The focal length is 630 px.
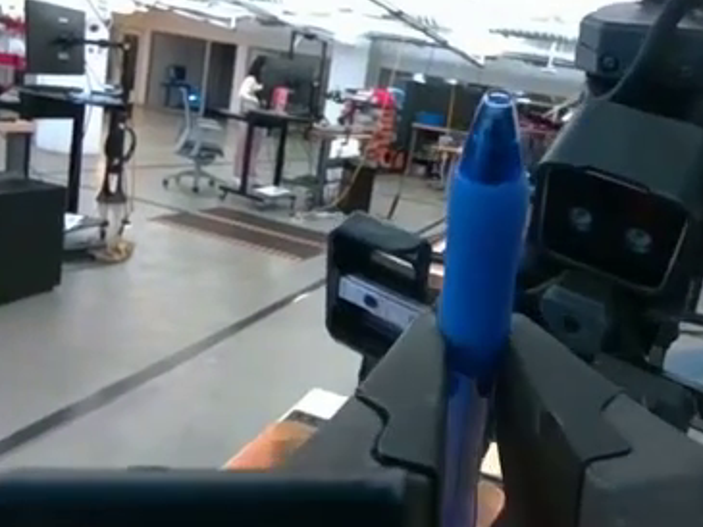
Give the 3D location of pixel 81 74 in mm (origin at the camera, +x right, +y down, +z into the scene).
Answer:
(-1815, -1290, 4369)

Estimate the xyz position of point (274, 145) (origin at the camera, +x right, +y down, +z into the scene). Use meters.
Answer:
(-0.696, -1.093, 5.810)

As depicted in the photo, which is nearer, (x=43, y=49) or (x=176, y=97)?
(x=43, y=49)

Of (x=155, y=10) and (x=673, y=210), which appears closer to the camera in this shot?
(x=673, y=210)

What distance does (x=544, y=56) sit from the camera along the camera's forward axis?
500.6cm

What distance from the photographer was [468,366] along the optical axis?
9.1 cm

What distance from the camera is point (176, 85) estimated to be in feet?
18.347

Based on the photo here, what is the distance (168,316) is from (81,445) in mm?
1213

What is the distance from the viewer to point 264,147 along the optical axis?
5851mm

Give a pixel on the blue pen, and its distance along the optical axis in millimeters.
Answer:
[482,235], 81 millimeters

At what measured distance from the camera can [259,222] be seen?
5.533m

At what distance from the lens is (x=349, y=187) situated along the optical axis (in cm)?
535.7

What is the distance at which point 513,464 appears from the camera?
0.089 meters

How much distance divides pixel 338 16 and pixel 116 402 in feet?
12.543

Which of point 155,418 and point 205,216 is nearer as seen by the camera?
point 155,418

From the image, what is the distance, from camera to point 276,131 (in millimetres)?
5751

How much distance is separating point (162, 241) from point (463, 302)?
486.5cm

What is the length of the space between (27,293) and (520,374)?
3.835 m
